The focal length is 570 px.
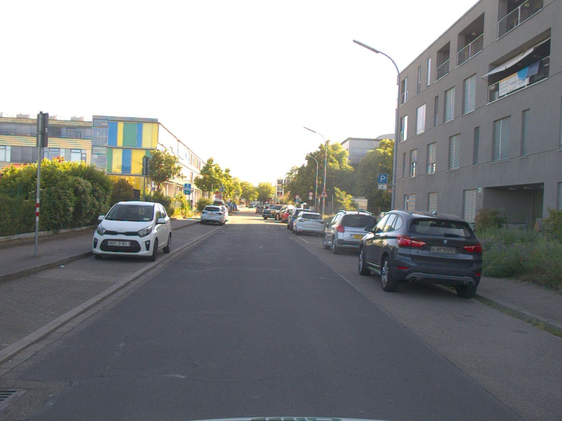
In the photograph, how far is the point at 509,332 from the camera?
8.18 meters

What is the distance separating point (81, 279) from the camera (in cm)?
1113

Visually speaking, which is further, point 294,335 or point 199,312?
point 199,312

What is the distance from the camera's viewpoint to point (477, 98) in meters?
38.2

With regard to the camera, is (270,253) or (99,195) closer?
(270,253)

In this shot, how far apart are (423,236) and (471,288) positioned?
5.22ft

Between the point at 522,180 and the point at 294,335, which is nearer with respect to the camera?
the point at 294,335

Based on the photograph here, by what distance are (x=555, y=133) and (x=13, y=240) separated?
81.3 ft

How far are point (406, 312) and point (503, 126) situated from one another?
2837cm

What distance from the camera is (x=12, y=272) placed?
10.3 meters

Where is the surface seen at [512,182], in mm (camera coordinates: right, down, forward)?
(13131, -1507, 32497)

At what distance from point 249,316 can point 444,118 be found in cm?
3988

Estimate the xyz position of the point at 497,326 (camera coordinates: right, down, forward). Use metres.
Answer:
(3.20, 1.64, 8.49)

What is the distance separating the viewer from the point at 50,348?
6.19 meters

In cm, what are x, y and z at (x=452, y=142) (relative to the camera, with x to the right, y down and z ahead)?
(1290, -484, 4296)

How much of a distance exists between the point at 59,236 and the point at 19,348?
44.0 ft

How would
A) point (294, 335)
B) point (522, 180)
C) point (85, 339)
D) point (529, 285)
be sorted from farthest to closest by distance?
point (522, 180) > point (529, 285) > point (294, 335) > point (85, 339)

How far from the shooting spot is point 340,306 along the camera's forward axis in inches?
364

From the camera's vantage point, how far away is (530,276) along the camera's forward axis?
13.5 m

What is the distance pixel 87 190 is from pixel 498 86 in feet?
89.0

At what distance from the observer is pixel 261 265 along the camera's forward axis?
15.1 m

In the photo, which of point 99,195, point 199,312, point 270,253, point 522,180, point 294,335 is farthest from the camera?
point 522,180

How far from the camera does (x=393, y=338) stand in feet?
23.6
